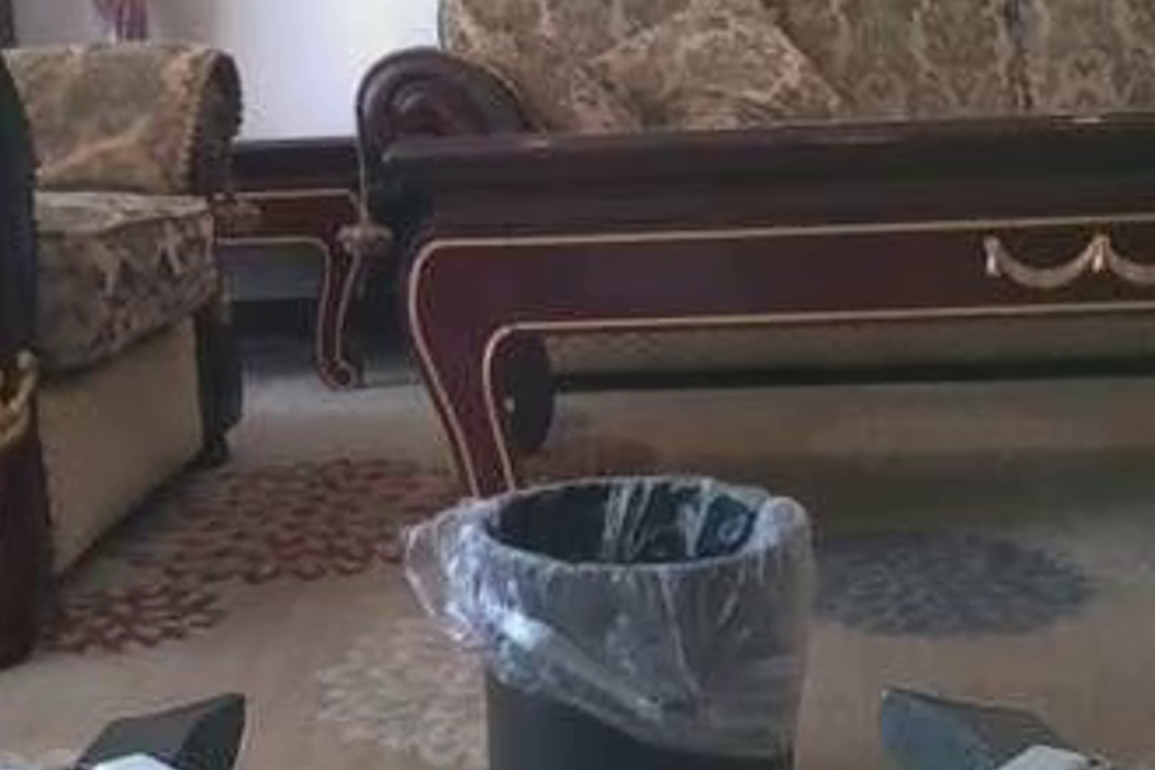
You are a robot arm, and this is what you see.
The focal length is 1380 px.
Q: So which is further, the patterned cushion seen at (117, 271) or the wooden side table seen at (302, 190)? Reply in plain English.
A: My answer is the wooden side table.
